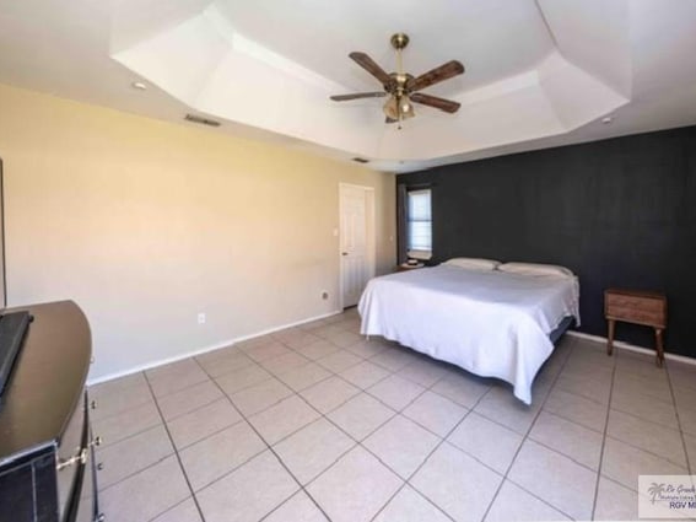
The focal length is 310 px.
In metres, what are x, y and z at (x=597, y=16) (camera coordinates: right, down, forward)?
(1.38, -1.35, 1.71)

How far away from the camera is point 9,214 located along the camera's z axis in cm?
231

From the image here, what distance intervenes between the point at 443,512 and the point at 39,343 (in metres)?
1.91

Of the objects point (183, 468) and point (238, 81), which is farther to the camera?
point (238, 81)

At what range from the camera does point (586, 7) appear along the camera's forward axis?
1685 mm

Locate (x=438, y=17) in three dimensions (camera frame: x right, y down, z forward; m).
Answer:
(0.64, -1.72, 2.18)

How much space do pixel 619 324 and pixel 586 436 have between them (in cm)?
216

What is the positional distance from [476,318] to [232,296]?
2.67 meters

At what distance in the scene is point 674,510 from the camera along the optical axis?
1.52 metres

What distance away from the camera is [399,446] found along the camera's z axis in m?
1.95

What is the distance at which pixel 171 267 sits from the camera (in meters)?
3.14

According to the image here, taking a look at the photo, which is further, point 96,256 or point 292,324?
point 292,324

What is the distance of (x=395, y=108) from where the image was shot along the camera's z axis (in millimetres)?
2448

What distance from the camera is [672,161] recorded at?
10.3ft

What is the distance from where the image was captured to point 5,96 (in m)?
2.28

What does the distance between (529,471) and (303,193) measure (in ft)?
12.1

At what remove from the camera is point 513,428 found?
2.13 meters

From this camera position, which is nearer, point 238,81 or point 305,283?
point 238,81

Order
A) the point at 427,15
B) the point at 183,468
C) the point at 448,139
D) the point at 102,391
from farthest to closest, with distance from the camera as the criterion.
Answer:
the point at 448,139, the point at 102,391, the point at 427,15, the point at 183,468

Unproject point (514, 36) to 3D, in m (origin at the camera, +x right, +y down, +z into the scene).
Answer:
(1.28, -1.73, 2.37)

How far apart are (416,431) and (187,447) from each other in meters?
1.50

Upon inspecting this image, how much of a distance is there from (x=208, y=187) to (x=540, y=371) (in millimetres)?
3865

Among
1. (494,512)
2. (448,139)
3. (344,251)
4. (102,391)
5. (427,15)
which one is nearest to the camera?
(494,512)
